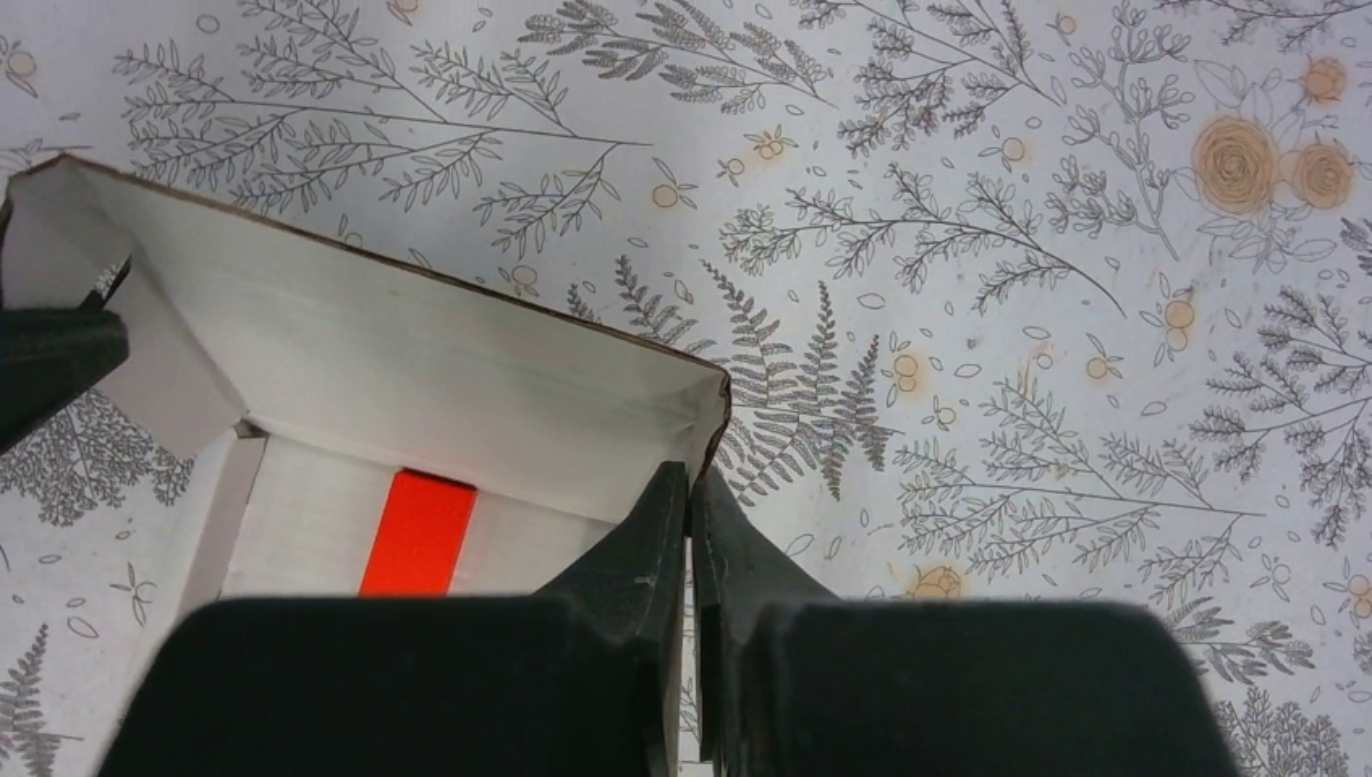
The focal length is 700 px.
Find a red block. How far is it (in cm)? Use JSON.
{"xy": [426, 513], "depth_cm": 22.3}
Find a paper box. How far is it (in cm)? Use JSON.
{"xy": [330, 368], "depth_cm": 16.7}
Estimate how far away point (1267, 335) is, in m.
0.280
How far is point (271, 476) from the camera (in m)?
0.225
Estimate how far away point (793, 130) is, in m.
0.252
